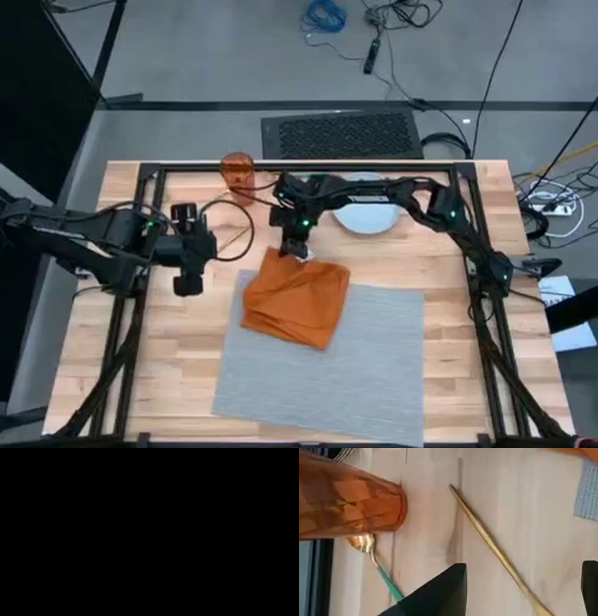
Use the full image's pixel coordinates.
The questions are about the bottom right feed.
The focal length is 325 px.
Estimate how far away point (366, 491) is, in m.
0.322
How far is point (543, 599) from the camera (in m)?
0.312
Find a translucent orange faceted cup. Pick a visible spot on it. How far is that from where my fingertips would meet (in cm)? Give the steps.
Where the fingertips would meet: pixel (526, 578), depth ~ 11.0 cm
Translucent orange faceted cup: pixel (305, 501), depth ~ 25.8 cm
Ahead = object depth - fingertip depth = 25.8 - 11.0 = 14.8 cm
Right of the fingertips ~ -16.4 cm
Down from the fingertips ~ -3.6 cm
Total distance = sqrt(ahead**2 + right**2 + down**2) = sqrt(14.8**2 + (-16.4)**2 + (-3.6)**2) = 22.4 cm
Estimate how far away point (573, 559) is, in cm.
30.3
